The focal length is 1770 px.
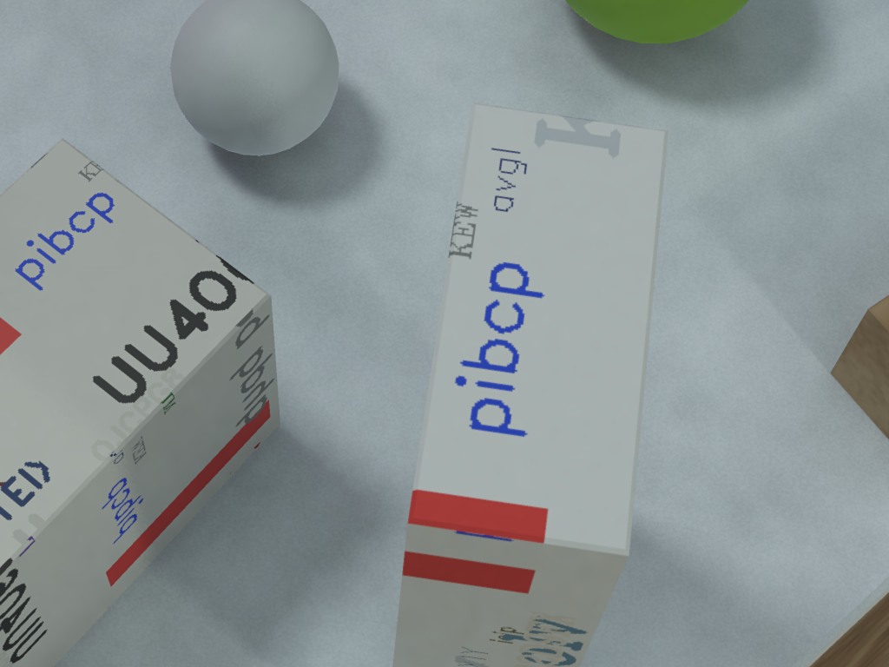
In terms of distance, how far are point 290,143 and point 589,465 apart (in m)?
0.23

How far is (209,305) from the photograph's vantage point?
1.353ft

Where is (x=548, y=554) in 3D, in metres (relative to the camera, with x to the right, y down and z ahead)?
(0.017, 0.037, 0.295)

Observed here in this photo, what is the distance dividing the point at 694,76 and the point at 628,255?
0.24 meters

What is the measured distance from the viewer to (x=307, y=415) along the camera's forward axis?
485 mm

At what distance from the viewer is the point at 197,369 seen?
406mm

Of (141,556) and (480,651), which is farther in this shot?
(141,556)

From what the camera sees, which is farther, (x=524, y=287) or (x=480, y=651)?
(x=480, y=651)

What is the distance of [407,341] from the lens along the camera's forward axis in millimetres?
497

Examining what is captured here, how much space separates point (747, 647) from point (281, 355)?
5.85 inches

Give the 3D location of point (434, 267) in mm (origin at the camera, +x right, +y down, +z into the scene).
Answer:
(-3, -19, 508)

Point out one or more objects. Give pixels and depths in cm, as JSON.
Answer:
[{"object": "ball", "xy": [254, 73], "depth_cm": 48.2}]

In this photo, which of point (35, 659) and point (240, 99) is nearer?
point (35, 659)

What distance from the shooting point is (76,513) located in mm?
398

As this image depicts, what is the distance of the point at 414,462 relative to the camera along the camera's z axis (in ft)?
1.58

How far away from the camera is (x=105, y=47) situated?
0.54 m

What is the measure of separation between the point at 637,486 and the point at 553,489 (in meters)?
0.19

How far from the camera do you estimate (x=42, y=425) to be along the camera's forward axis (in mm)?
397
